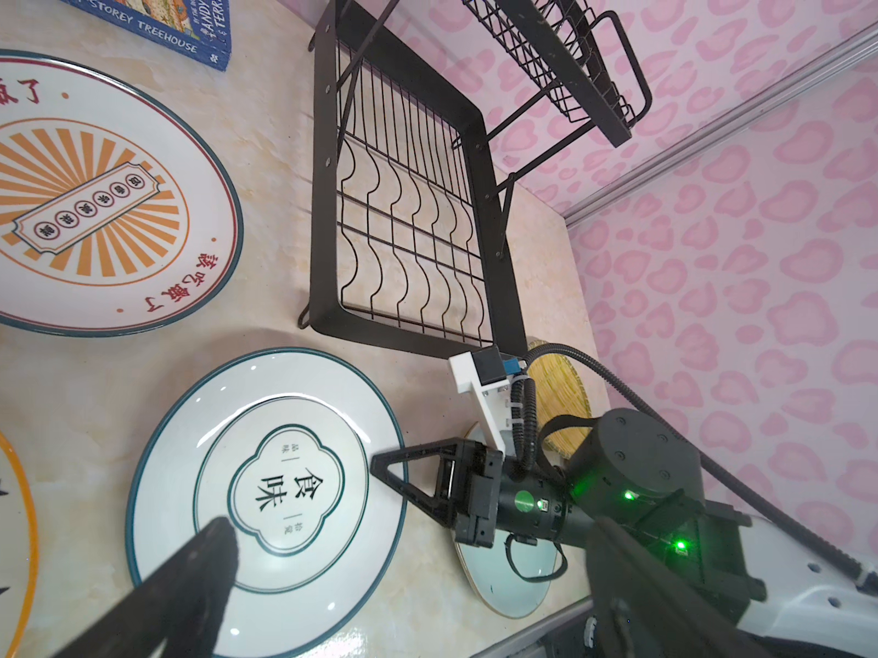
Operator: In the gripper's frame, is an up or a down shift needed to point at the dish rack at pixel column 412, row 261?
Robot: down
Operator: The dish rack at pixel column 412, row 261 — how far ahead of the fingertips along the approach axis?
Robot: 0.409 m
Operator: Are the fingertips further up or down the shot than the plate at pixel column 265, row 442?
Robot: down
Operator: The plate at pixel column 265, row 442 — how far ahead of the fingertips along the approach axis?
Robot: 0.165 m
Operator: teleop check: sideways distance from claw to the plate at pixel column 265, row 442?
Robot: left 0.110 m
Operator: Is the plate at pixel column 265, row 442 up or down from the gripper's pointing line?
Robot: down
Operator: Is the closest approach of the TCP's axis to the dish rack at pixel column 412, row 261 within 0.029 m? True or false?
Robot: false
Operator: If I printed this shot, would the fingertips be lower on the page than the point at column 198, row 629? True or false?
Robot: false
